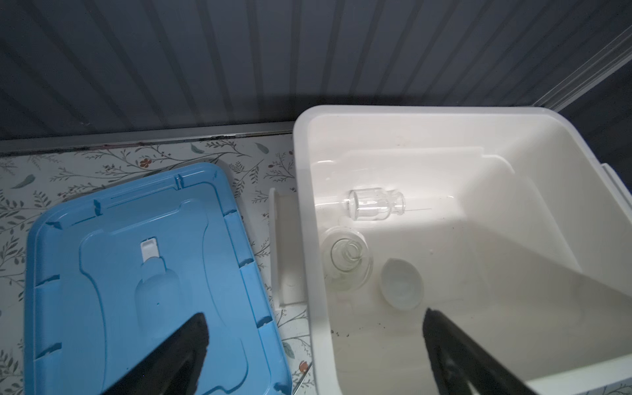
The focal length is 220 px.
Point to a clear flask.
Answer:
(376,204)

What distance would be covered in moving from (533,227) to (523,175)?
0.073m

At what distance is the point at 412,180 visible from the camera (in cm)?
36.0

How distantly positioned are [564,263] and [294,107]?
0.461 meters

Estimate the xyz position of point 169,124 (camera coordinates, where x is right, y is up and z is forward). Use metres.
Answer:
(-0.265, 0.124, 0.399)

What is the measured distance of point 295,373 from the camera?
10.71 inches

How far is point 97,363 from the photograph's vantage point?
0.247 metres

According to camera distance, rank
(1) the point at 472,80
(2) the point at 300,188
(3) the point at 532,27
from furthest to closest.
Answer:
(1) the point at 472,80, (3) the point at 532,27, (2) the point at 300,188

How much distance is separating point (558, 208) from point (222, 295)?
45.8 centimetres

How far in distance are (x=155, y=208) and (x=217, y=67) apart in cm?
21.3

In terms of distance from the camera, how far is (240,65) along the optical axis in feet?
1.087

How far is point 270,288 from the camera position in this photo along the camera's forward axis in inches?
12.02

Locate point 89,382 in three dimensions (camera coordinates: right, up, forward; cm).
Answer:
(-24.6, -18.7, 24.0)

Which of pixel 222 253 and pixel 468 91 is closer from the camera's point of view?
pixel 222 253

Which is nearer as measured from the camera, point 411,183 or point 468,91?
point 411,183

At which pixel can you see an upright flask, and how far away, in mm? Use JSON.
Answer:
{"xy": [348, 260], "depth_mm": 333}

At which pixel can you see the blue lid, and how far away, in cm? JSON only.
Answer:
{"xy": [137, 274], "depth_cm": 28.6}

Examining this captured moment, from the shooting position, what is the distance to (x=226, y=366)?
261mm

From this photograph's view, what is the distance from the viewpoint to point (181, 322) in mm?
272

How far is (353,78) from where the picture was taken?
0.392 metres
